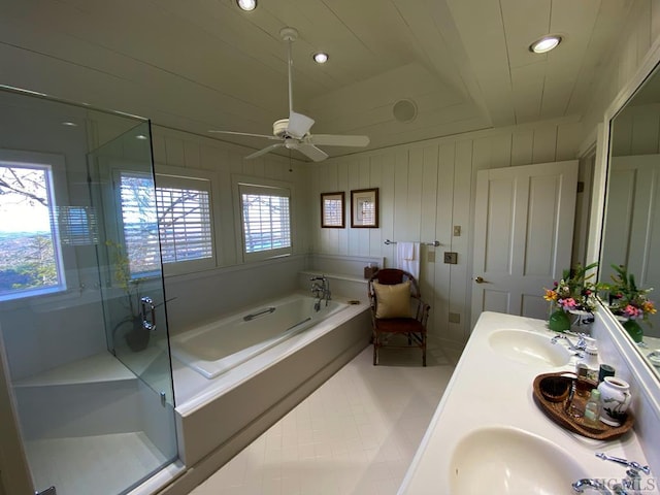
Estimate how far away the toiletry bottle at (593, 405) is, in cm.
94.6
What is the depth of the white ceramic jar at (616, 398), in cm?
92.1
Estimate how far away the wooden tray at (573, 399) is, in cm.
97.8
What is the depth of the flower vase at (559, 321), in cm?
165.0
